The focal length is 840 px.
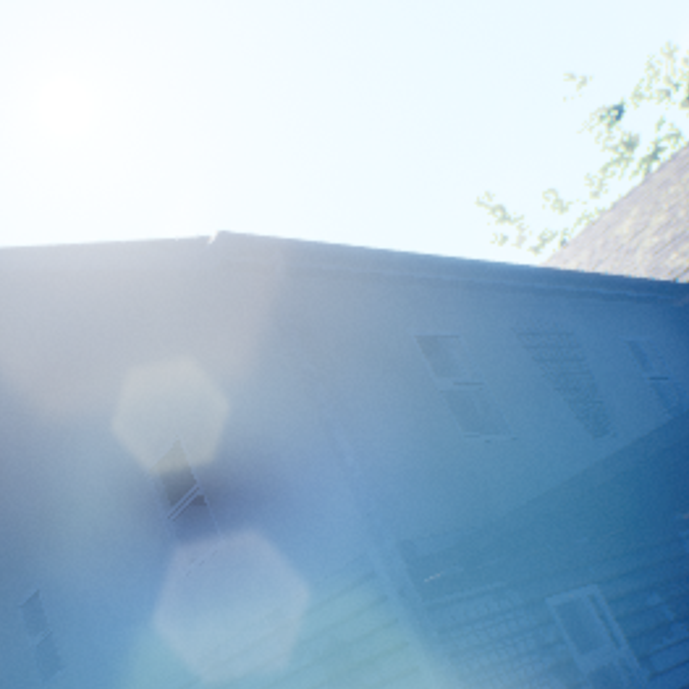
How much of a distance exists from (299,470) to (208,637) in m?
2.74

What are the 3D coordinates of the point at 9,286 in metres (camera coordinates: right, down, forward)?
(-5.56, -0.95, 13.49)

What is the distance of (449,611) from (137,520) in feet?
15.4

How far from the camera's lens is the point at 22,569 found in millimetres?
13319

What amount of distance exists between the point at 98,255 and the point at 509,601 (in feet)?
20.8

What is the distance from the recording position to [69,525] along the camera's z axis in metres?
12.1

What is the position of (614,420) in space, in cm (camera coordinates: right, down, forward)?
(363, 116, 1249)

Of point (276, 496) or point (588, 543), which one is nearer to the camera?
point (276, 496)

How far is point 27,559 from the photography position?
13.2 m

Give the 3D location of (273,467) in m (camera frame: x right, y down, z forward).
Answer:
(-0.79, 1.35, 8.96)

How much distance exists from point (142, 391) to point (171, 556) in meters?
2.19

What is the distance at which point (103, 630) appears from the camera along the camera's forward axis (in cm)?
1144

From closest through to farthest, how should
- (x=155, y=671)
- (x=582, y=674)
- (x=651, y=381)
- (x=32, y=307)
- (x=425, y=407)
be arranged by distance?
(x=582, y=674) < (x=425, y=407) < (x=155, y=671) < (x=32, y=307) < (x=651, y=381)

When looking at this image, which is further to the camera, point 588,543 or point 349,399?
point 588,543

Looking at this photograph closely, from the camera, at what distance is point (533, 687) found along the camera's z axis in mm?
8147

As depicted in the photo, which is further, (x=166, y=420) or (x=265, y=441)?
(x=166, y=420)

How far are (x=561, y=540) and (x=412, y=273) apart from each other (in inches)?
146

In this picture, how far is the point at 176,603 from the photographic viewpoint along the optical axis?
10170 millimetres

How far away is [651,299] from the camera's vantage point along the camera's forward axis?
15.6m

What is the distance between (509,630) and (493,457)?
7.43 feet

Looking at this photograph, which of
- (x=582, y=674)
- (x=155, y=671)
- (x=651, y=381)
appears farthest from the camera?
(x=651, y=381)

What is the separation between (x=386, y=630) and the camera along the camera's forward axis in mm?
7828

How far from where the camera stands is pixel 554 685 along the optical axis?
331 inches
